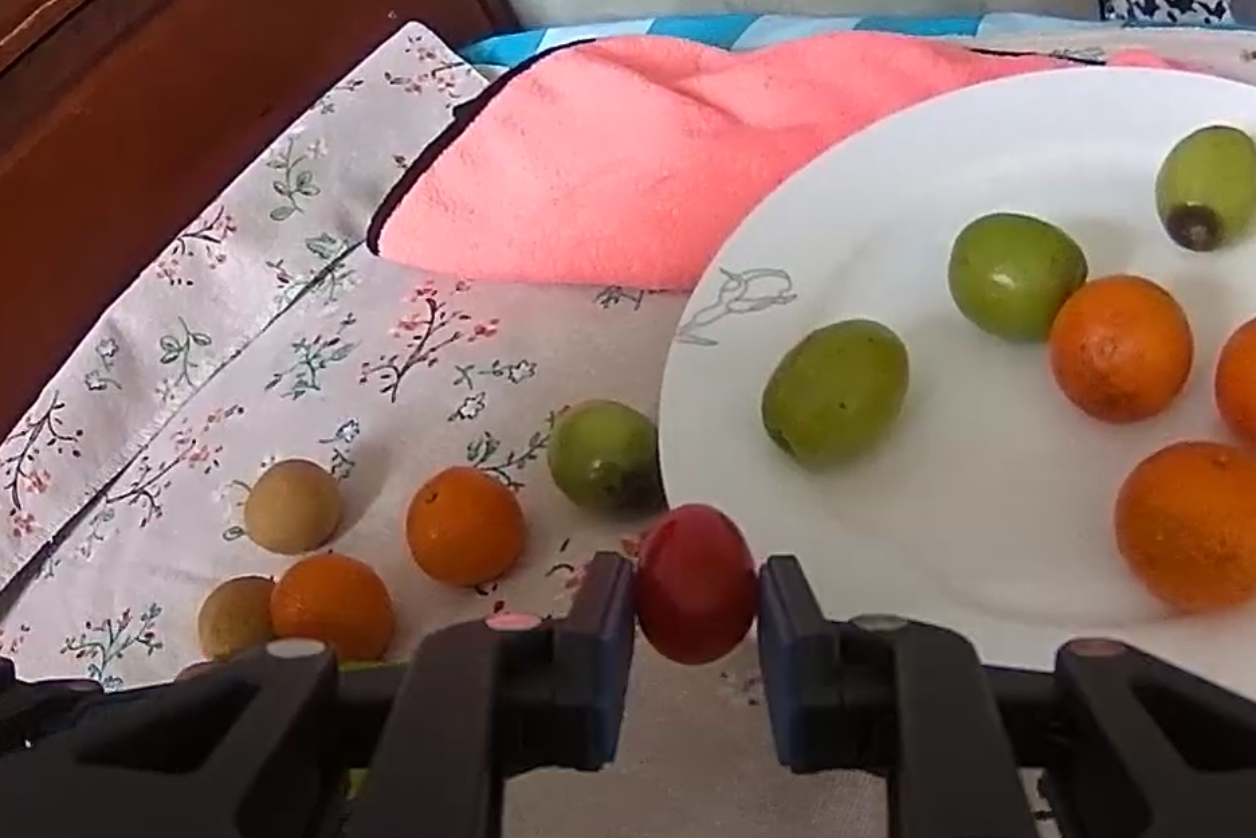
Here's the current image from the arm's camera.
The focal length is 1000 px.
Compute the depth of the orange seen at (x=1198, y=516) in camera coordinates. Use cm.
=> roughly 15.9 centimetres
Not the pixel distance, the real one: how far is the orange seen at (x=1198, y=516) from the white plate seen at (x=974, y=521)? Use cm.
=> roughly 5.6 centimetres
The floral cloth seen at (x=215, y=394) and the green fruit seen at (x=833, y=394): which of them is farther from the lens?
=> the floral cloth
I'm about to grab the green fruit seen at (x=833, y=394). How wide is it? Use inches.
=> roughly 1.4 inches
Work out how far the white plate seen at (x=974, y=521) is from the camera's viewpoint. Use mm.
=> roughly 207 millimetres
